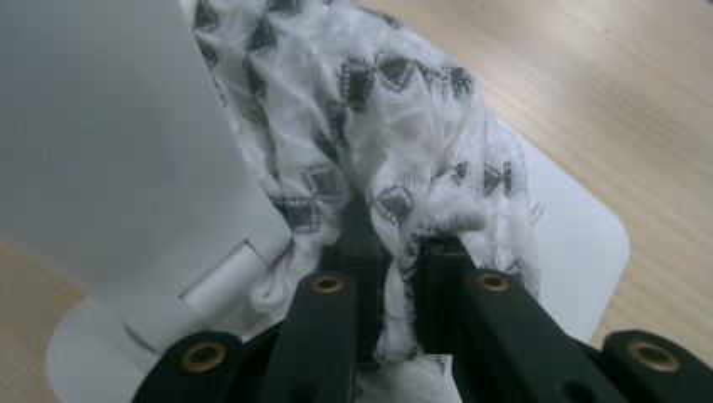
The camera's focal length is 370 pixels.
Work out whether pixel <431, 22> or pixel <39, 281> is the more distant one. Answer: Pixel <431, 22>
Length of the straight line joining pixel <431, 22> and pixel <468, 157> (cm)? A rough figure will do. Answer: About 15 cm
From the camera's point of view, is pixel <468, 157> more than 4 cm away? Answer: Yes
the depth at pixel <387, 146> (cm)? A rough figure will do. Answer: About 8 cm
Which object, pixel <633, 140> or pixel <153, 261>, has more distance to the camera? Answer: Pixel <633, 140>
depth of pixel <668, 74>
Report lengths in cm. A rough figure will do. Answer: About 22 cm
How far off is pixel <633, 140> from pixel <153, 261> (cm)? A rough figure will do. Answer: About 23 cm
